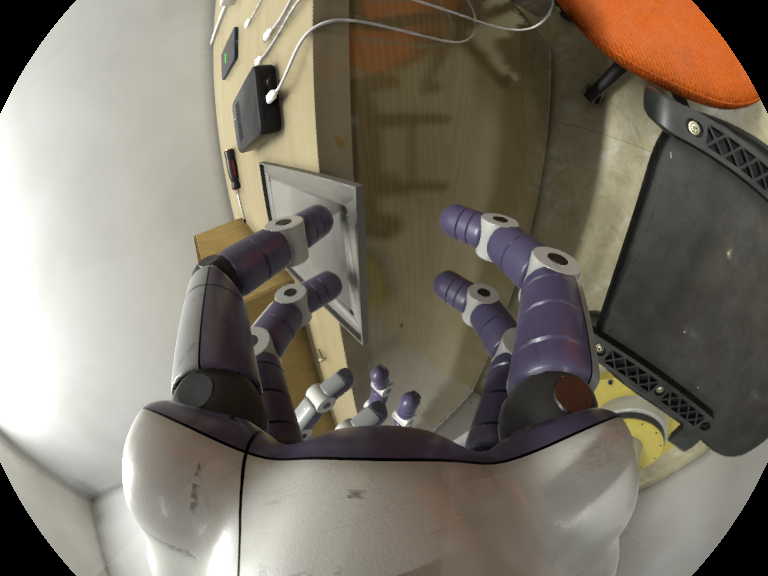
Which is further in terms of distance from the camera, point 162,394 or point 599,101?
point 162,394

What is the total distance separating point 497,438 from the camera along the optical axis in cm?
9.1

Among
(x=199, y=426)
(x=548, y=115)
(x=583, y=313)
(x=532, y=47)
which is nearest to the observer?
(x=199, y=426)

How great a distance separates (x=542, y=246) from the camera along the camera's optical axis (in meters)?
0.116

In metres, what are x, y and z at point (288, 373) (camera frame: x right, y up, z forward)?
(-0.200, -0.179, 0.487)

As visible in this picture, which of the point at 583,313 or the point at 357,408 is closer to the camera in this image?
the point at 583,313

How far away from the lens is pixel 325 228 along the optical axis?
171 mm

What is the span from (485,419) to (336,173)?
0.728ft

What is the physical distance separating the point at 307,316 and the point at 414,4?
37.1 cm

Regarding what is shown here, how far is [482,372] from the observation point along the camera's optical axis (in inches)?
48.64

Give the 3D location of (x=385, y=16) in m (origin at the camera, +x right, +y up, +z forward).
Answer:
(0.002, 0.288, 0.158)

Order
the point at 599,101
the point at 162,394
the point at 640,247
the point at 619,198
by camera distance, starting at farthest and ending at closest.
the point at 162,394, the point at 619,198, the point at 599,101, the point at 640,247

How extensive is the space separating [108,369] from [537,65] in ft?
5.536

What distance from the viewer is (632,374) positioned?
0.764 feet

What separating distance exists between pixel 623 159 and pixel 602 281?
39.7cm

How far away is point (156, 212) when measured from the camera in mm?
523

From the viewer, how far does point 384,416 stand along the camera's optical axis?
0.239 m

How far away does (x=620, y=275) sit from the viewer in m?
0.235

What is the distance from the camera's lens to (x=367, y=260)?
313 millimetres

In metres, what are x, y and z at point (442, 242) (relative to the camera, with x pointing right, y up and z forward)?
(0.097, 0.076, 0.411)

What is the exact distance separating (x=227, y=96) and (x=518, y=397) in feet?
2.176

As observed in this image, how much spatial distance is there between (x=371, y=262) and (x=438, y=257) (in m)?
0.151

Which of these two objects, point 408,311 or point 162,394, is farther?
point 162,394
